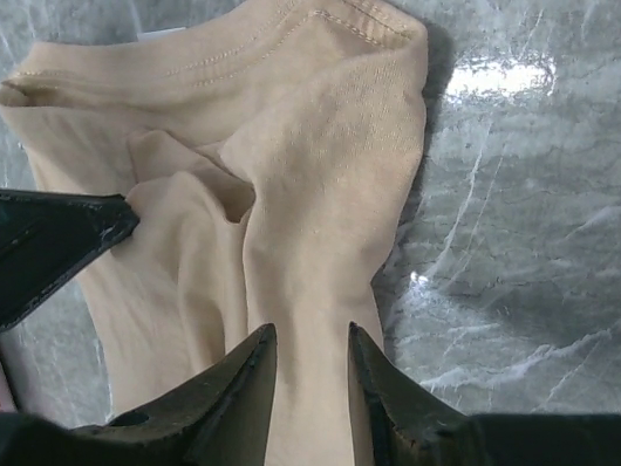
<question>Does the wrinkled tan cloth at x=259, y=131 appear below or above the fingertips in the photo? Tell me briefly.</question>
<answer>The wrinkled tan cloth at x=259, y=131 appears above the fingertips in the photo.</answer>
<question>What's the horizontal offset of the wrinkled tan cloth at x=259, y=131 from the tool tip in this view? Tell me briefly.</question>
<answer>I'd say 17 mm to the left.</answer>
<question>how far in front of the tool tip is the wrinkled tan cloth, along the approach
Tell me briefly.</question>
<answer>That'd be 50 mm.</answer>
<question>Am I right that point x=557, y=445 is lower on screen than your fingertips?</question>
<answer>Yes.</answer>
